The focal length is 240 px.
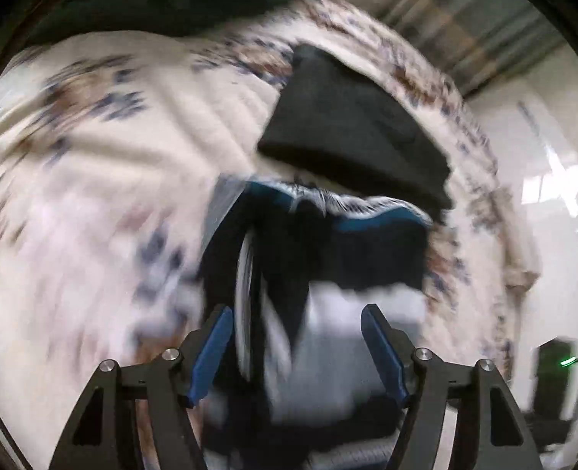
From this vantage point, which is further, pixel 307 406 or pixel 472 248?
pixel 472 248

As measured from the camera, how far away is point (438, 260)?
0.952 ft

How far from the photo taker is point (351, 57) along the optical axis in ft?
1.228

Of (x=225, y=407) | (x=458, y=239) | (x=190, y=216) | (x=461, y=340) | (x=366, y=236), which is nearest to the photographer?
(x=225, y=407)

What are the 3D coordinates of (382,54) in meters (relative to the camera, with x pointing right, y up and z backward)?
(0.246, 0.490, -0.452)

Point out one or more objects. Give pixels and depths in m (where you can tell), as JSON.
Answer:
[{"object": "pale floor", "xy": [554, 176]}, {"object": "patterned blanket", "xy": [102, 199], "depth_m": 0.150}, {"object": "folded black garment", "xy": [351, 130], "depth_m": 0.259}, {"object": "striped knit garment", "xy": [325, 329]}]

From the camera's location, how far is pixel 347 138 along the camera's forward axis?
0.821 feet

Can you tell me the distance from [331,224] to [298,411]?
0.553 ft

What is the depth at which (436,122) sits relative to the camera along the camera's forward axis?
424 millimetres

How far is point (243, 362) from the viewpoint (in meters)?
0.155

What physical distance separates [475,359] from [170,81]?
626mm

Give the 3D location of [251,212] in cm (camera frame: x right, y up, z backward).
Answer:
(-3.0, 1.9, -18.9)

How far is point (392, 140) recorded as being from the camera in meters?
0.288

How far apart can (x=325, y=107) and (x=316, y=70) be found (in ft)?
0.276

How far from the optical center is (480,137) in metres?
0.599

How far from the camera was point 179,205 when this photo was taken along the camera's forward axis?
0.180 meters

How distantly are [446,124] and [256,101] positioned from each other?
0.502m

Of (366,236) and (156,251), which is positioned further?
(366,236)
